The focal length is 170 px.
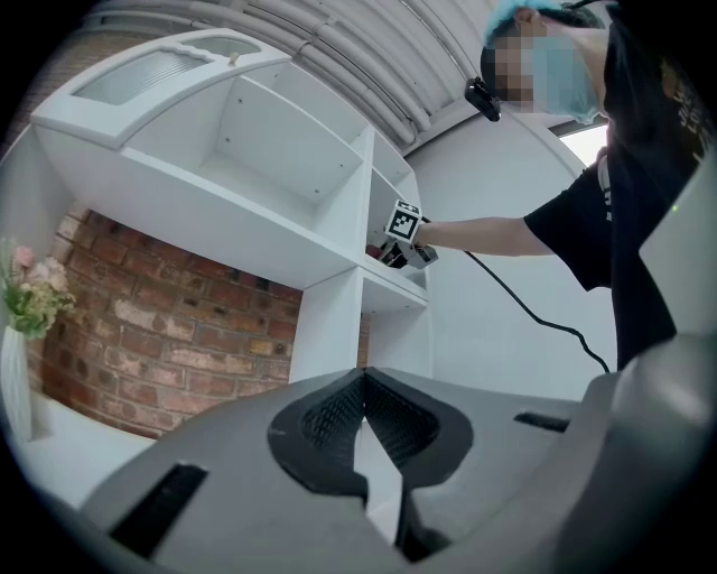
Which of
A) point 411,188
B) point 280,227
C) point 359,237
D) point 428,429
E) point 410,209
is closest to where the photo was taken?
point 428,429

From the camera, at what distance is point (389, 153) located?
2.051 ft

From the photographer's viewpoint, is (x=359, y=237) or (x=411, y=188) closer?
(x=359, y=237)

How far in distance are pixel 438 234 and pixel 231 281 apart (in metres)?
0.536

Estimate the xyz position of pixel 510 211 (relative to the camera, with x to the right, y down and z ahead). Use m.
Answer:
(0.721, -0.358, 0.616)

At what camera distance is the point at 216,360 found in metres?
0.330

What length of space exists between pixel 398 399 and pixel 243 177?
0.623m

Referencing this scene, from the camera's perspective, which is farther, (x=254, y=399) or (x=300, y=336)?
(x=300, y=336)

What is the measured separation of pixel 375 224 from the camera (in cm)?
65.6

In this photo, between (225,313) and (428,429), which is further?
(225,313)

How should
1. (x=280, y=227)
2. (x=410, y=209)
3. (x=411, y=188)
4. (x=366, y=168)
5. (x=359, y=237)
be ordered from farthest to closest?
(x=411, y=188)
(x=366, y=168)
(x=410, y=209)
(x=359, y=237)
(x=280, y=227)

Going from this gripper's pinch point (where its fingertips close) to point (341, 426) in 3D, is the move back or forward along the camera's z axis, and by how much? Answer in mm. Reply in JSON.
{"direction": "back", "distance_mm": 33}

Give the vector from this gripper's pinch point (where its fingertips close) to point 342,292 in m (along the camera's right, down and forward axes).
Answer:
(-0.041, -0.041, 0.203)

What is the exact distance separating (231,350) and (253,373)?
88mm

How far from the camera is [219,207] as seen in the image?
17.3 cm

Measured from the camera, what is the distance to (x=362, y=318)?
2.278 feet

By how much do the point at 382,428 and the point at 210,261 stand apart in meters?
0.521

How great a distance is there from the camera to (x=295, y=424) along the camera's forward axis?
0.161 feet

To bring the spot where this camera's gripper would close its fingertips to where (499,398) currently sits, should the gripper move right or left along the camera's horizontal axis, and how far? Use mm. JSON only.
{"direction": "right", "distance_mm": 54}

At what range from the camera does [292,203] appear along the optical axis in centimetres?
50.7

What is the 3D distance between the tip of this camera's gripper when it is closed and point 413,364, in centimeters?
39.3

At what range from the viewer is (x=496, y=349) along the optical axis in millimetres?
533

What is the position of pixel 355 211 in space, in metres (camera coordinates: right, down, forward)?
(-0.010, -0.161, 0.348)

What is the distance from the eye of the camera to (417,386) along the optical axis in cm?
7.9

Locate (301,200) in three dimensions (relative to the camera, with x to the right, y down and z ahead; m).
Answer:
(-0.202, -0.297, 0.533)

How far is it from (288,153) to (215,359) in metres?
0.584

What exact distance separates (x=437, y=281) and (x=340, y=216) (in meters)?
0.637
